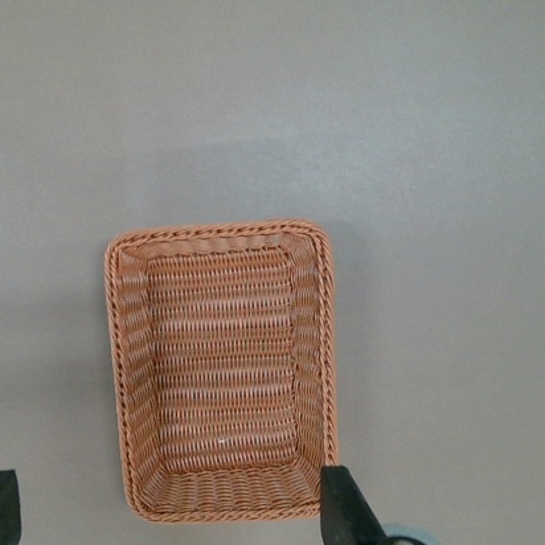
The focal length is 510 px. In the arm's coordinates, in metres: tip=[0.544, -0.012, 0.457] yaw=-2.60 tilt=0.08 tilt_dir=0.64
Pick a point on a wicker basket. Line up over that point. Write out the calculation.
Wicker basket: pixel (220, 308)
Where the gripper would land: (223, 294)
Gap right in the image ≈ -0.004 m
Gap up in the image ≈ -0.018 m
Image right, in the arm's axes = (cos(yaw), sin(yaw)) = (cos(-2.60), sin(-2.60)) = (-0.857, -0.516)
Image up, in the arm's axes = (-sin(yaw), cos(yaw)) = (0.516, -0.857)
Move = gap right * image right + gap up * image up = -0.004 * (-0.857, -0.516) + (-0.018) * (0.516, -0.857) = (-0.006, 0.017) m
Goal = tip + move = (0.544, -0.012) + (-0.006, 0.017) = (0.538, 0.005) m
Distance to move = sqrt((-0.006)^2 + 0.017^2) = 0.018 m
Lined up to begin with (within 0.02 m)? 0.018 < 0.02, so yes
